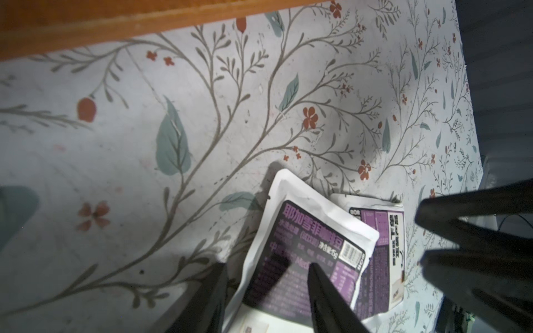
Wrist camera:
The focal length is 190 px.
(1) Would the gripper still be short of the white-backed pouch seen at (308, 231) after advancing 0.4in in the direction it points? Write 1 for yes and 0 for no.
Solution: 1
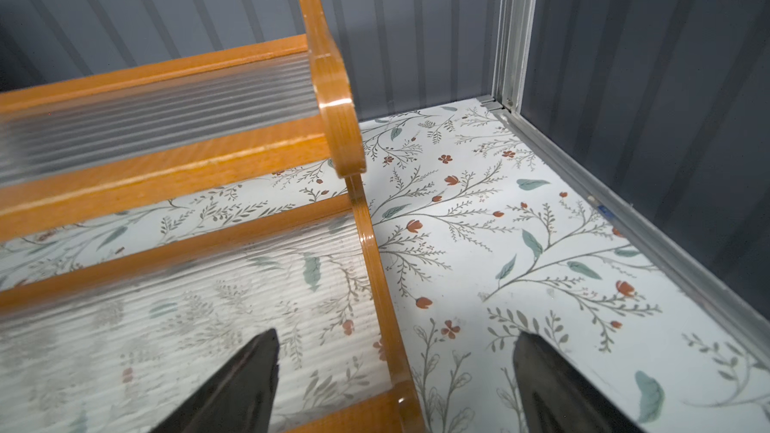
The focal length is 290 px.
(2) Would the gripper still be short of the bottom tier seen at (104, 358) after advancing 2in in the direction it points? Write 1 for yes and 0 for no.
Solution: 1
